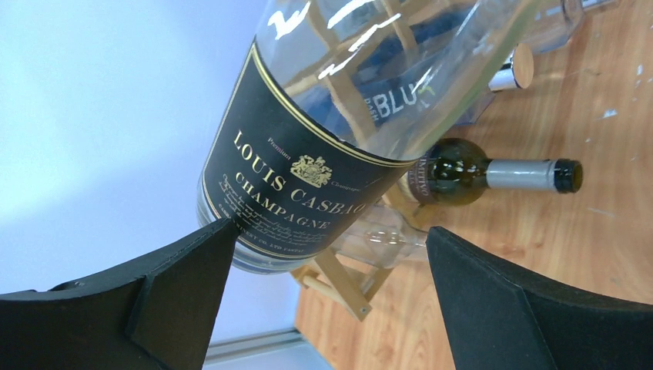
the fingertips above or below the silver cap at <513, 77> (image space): Below
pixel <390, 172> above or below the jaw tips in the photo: Above
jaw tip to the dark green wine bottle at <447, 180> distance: 219 mm
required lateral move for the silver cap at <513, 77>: Right
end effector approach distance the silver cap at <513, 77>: 134 mm
